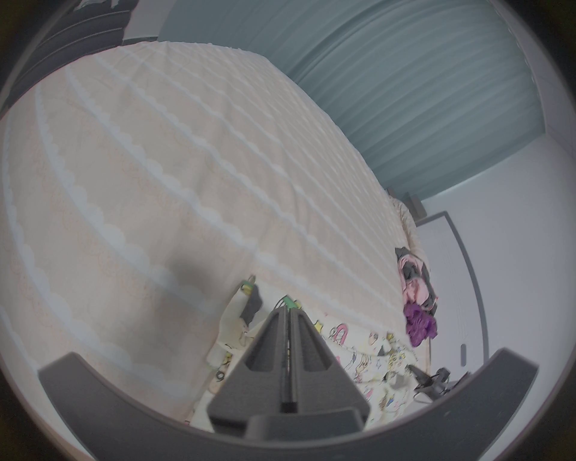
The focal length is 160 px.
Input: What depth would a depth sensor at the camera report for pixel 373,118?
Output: 98.7 centimetres
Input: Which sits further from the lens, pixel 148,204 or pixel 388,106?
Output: pixel 388,106
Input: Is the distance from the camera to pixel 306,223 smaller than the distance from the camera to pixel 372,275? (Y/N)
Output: Y
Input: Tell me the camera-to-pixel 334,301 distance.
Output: 23.5 centimetres
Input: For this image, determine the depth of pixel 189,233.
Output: 13.4 centimetres
